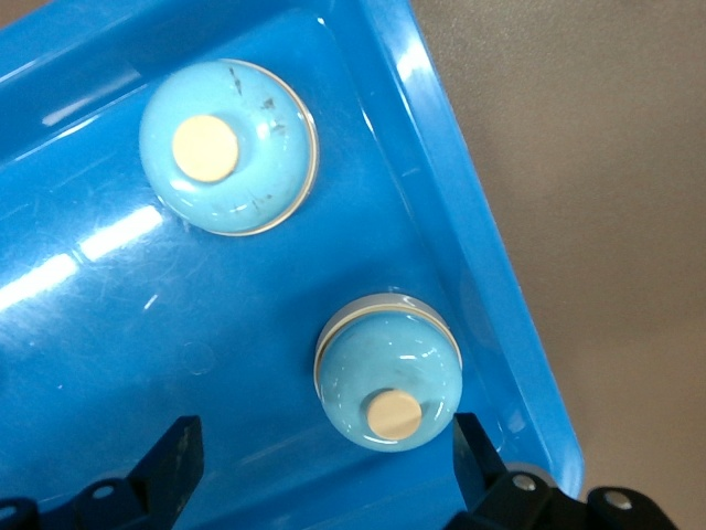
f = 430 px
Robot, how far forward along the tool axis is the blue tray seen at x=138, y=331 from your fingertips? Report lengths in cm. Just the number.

3

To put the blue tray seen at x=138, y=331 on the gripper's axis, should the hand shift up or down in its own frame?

up

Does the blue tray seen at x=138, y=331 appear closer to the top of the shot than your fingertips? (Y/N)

Y

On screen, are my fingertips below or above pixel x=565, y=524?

above

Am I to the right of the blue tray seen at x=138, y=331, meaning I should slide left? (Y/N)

Y

